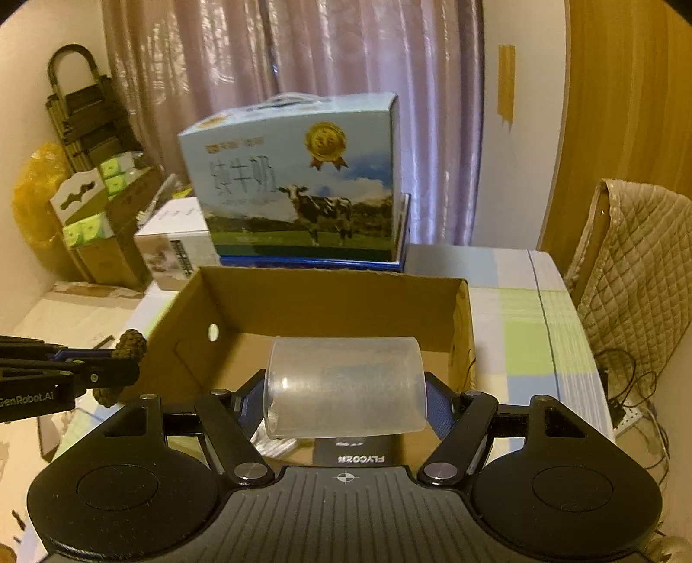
In this image, the depth of the spot at pixel [132, 349] is roughly 7.5 inches.
The camera sees the spot at pixel [316, 207] at a depth of 15.3 inches.
The z-distance from the camera to the spot at pixel [518, 277] is 20.1 inches.
The spot at pixel [361, 138] sits 12.5 inches from the camera.
In the depth comparison of the spot at pixel [408, 300] and the spot at pixel [488, 176], the closer one is the spot at pixel [408, 300].
From where the picture was taken, the spot at pixel [590, 390] is about 13.2 inches away.
